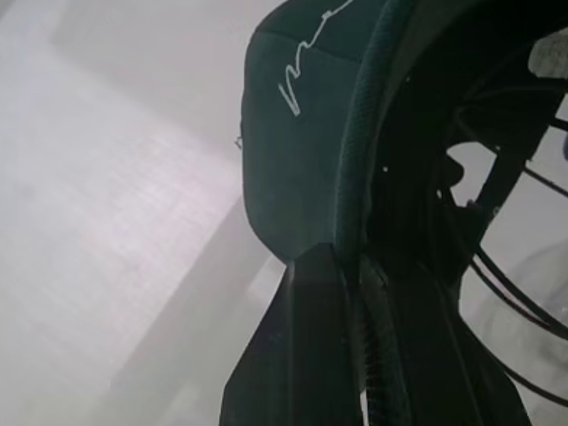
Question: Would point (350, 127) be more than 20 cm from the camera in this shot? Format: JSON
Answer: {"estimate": false}

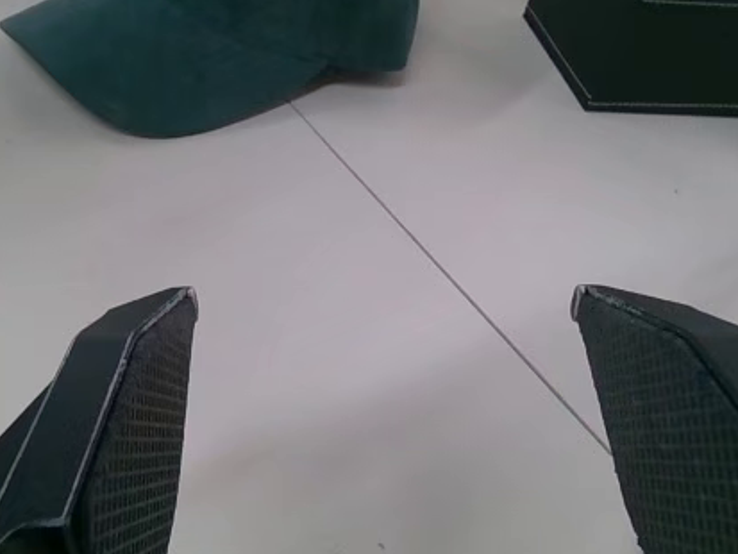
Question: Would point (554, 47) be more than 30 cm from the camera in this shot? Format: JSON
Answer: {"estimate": true}

